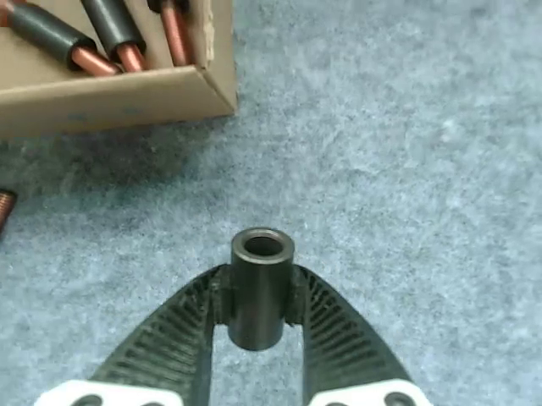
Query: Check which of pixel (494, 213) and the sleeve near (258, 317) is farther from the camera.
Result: pixel (494, 213)
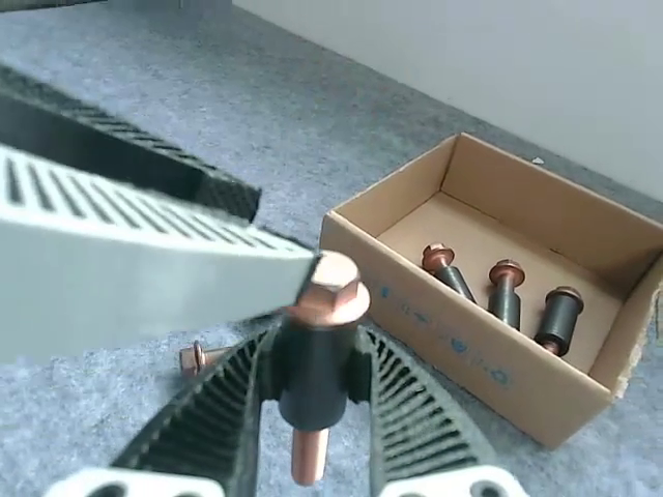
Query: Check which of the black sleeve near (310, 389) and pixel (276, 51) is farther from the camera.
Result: pixel (276, 51)
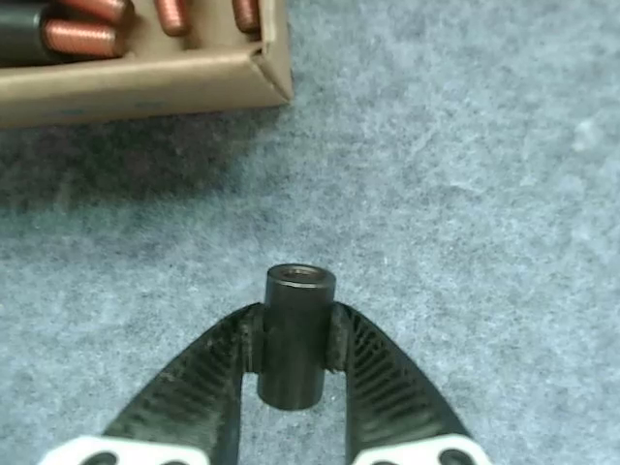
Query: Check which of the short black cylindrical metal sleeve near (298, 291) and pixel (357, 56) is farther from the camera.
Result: pixel (357, 56)
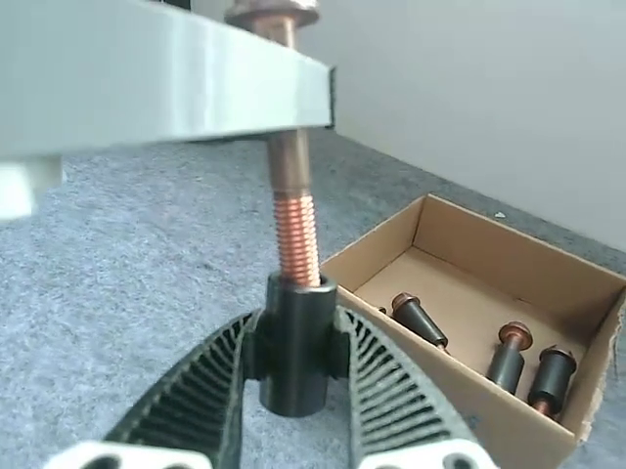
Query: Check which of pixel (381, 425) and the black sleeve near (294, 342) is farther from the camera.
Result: black sleeve near (294, 342)
